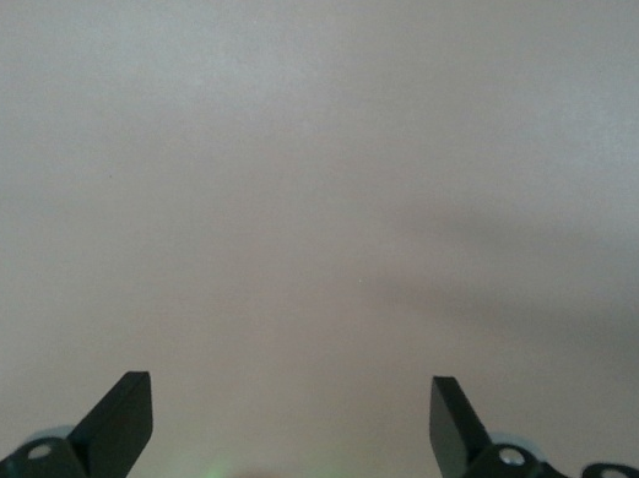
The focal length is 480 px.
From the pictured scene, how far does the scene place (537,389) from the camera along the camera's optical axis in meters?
0.65

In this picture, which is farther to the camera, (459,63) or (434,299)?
(434,299)

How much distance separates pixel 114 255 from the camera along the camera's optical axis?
0.65m

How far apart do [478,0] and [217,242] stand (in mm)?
440

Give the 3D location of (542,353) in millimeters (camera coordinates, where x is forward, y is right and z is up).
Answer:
(636, 299, -153)

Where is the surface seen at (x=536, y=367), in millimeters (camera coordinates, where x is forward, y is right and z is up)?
(641, 292, -172)

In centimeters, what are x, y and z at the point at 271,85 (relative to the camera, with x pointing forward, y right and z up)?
(58.5, -5.9, 19.2)

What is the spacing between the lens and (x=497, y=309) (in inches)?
24.71

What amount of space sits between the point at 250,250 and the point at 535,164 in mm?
378

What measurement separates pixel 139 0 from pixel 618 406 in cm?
82.0

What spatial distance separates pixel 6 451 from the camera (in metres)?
0.73

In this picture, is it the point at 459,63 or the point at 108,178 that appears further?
the point at 108,178

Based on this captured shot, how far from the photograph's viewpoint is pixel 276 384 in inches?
26.46

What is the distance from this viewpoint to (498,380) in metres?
0.65

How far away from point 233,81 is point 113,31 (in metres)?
0.16

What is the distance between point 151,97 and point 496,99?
430 mm

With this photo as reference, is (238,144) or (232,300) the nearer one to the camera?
(238,144)

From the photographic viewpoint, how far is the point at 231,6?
56.8 centimetres

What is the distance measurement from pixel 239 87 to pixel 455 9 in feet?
0.91

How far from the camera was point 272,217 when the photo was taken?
2.037 ft

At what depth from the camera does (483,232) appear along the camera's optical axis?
607 mm
